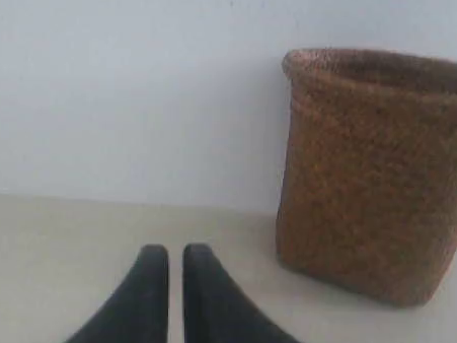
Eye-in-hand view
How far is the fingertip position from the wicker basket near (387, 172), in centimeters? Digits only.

40.9

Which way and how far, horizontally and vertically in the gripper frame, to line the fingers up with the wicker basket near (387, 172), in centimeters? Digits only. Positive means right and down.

[19.8, 10.2]

